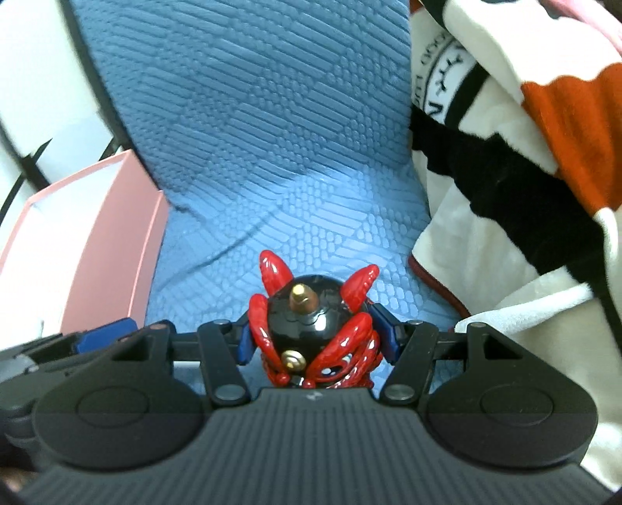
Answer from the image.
Less than 400 millimeters from the camera: is that where the point at [276, 51] is? Answer yes or no. -> Yes.
Work out how far the blue cushion at [272, 175] is from the camera's viewpoint. (in mm) Reply in plain English. -> The camera sees the blue cushion at [272, 175] at a depth of 378 millimeters.
What's the camera depth reading for the red-and-black figurine at [316, 330]? (in mm) Reply in plain English. -> The camera sees the red-and-black figurine at [316, 330] at a depth of 101 millimeters.
is the point at [277, 303] behind the point at [216, 347] depth-wise
Answer yes or no. -> Yes.
Could you check which is nearer to the camera, the point at [333, 33] or the point at [389, 232]? Reply in plain English. -> Comparing the point at [333, 33] with the point at [389, 232], the nearer to the camera is the point at [333, 33].
How far is the point at [137, 135] from where the picture was taken? (in mm) Reply in plain English. -> Relative to the camera, the point at [137, 135] sits at a depth of 305 millimeters.
What's the distance to the point at [214, 90] from the camera position? (in mm) Reply in plain English. -> The point at [214, 90] is at a depth of 285 millimeters.
